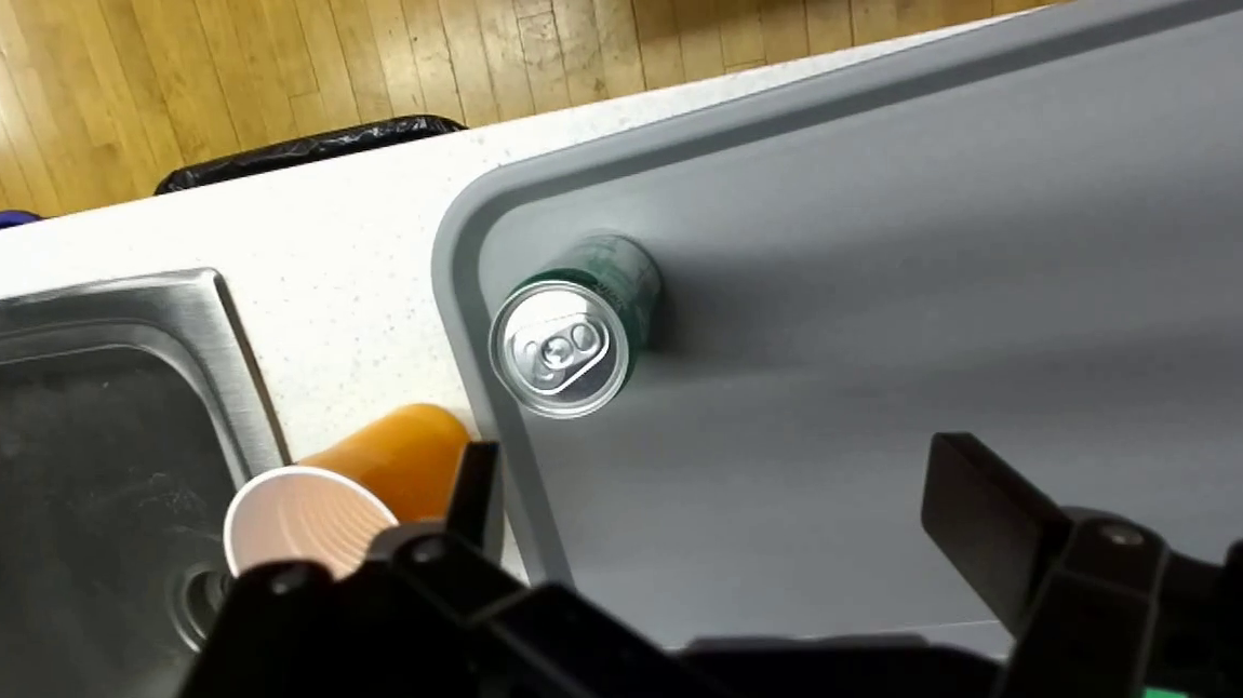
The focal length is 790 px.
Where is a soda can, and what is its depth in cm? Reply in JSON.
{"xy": [571, 325], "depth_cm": 29.2}
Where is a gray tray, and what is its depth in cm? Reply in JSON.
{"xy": [940, 225], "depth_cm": 34.7}
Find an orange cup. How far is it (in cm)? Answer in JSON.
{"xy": [398, 457], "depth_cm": 36.8}
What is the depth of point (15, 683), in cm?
71.7
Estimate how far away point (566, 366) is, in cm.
29.7
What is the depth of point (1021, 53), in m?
0.31
